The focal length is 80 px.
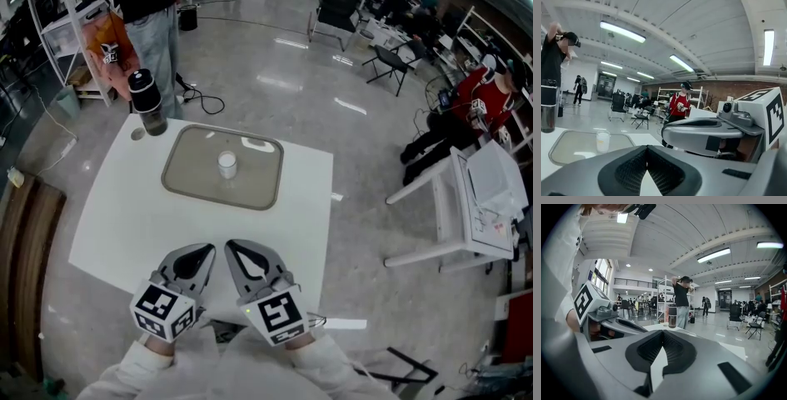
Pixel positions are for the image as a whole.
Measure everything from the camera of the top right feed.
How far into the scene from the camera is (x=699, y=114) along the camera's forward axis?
4.338 feet

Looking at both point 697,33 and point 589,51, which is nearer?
point 697,33

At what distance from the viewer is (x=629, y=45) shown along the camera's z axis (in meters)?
2.872

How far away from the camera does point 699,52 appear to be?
2.777m

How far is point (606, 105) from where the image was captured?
465.2 centimetres

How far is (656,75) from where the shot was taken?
5.369m

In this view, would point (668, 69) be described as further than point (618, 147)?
Yes

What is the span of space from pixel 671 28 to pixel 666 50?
107.6 centimetres

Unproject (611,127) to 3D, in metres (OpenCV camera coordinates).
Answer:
(-1.502, 0.880, 2.073)

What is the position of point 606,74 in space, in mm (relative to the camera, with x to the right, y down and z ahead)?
(-3480, -1539, 4400)

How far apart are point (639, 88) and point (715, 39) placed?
4834 mm

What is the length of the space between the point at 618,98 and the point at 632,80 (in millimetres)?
2701

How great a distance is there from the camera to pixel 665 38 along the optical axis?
7.019ft

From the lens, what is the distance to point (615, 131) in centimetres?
197.3

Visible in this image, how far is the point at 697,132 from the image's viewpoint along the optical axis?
9.8 centimetres

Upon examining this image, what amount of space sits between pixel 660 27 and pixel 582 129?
130.39 inches

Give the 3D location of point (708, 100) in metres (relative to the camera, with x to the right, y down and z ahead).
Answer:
(2.047, 0.077, 3.842)

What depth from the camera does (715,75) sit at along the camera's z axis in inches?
134.36

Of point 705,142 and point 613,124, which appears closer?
point 705,142

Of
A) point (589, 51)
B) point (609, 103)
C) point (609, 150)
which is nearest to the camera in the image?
point (609, 150)

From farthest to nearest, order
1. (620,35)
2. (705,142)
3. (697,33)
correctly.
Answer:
(620,35), (697,33), (705,142)

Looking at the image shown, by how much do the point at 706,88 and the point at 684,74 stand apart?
1.305 meters

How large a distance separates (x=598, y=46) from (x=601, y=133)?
4.076 metres
